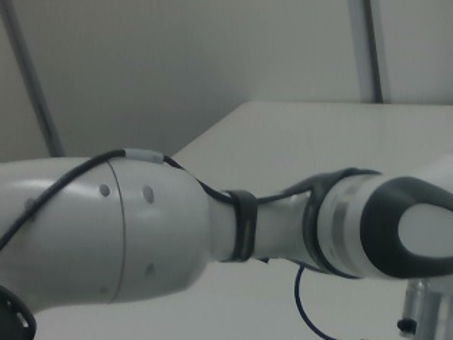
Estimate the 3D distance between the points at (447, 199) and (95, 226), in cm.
30.9
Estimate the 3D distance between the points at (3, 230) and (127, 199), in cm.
8.6
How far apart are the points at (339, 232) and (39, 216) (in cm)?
27.0
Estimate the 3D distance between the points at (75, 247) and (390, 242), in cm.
26.5
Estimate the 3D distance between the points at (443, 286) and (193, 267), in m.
0.246
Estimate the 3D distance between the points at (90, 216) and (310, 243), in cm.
25.8
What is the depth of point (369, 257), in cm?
73.5
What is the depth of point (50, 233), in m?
0.584
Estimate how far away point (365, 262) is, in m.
0.743
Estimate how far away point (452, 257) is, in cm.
75.5
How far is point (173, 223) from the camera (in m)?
0.622
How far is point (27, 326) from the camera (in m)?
0.570
